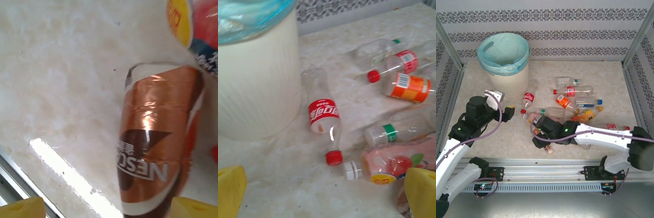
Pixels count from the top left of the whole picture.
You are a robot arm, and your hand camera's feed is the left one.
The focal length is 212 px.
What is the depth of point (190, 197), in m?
0.183
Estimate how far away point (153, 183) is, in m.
0.138
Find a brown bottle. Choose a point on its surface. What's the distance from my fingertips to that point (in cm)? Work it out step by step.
Where the fingertips would meet: pixel (108, 207), depth ~ 9.3 cm
Brown bottle: pixel (150, 157), depth ~ 13.5 cm
Forward = object depth - fingertip depth = 13.5 - 9.3 = 4.2 cm
Right of the fingertips ~ 2.7 cm
Down from the fingertips ~ -1.6 cm
Distance = sqrt(forward**2 + right**2 + down**2) = sqrt(4.2**2 + 2.7**2 + (-1.6)**2) = 5.2 cm
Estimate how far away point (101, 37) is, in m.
0.207
